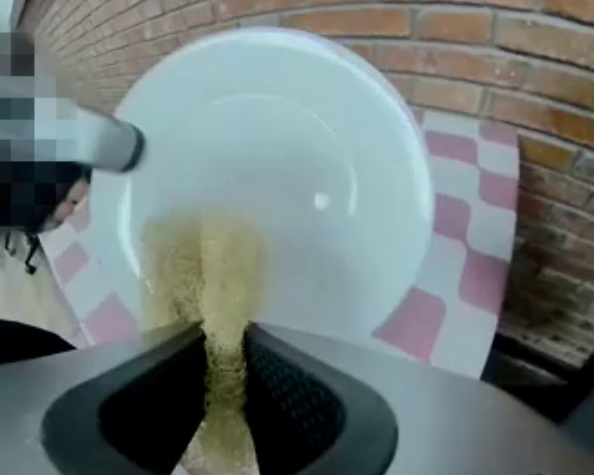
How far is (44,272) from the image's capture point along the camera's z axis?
1306 mm

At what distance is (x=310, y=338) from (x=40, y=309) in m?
1.86

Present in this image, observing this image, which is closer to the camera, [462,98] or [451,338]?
[451,338]

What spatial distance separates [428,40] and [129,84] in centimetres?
114.6

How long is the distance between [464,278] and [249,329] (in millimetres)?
269

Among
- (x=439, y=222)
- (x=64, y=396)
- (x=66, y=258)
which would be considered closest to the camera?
(x=64, y=396)

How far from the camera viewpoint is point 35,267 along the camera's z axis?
1.34 m

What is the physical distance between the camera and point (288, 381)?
8.4 centimetres

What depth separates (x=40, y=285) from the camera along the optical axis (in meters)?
1.25

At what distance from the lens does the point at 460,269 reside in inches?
11.52

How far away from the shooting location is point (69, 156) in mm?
87

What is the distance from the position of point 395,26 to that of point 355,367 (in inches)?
19.34

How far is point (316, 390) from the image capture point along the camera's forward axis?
0.07 meters

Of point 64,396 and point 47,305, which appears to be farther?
point 47,305

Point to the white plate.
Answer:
[319,155]

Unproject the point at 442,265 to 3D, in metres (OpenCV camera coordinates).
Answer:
(0.158, 0.033, 0.299)

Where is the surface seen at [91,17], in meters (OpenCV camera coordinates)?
(-0.774, -0.873, 0.658)

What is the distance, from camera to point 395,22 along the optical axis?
1.193 ft
